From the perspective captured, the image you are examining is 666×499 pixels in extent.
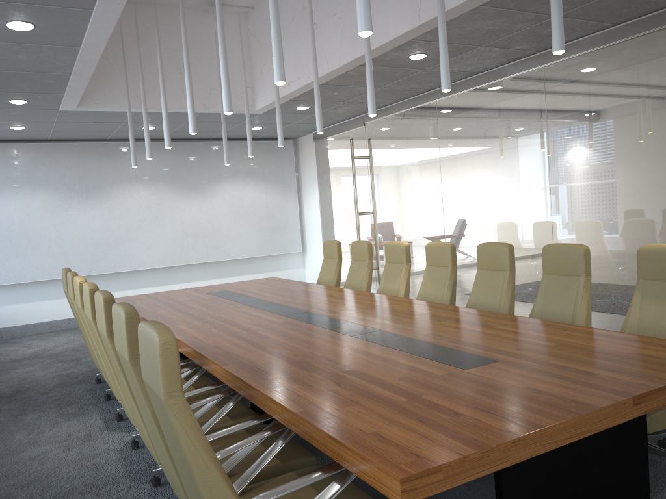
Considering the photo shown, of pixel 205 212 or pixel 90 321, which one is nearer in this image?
pixel 90 321

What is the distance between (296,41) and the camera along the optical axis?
7.62 meters

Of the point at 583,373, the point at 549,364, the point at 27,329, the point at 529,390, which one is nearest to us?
the point at 529,390

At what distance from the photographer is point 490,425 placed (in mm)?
2348

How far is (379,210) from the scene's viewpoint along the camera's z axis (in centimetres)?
1021

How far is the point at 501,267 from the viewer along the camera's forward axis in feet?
17.5

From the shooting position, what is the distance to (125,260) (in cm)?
1107

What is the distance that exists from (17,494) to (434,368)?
3.09 meters

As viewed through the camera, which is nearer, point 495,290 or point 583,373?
point 583,373

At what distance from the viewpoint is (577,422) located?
2376mm

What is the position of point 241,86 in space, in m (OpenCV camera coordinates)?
(-1.43, -2.54, 9.01)

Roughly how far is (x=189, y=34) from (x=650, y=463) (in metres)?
7.90

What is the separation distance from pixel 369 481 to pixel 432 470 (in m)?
0.25

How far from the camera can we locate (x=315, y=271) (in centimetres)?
1273

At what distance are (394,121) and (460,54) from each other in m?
2.96

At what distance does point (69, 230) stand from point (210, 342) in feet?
24.4

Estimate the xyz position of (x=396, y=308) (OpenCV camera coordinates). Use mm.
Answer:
(571, 536, 5195)

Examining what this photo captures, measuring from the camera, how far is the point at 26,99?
7195 mm

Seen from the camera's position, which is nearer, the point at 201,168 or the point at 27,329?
the point at 27,329

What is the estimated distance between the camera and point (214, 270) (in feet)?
39.8

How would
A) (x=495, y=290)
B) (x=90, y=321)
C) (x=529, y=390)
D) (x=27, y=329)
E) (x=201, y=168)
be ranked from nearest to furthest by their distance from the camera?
(x=529, y=390) < (x=90, y=321) < (x=495, y=290) < (x=27, y=329) < (x=201, y=168)

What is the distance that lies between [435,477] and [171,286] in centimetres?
1036

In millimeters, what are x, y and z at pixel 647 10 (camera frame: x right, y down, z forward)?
(3019, -2295, 5537)
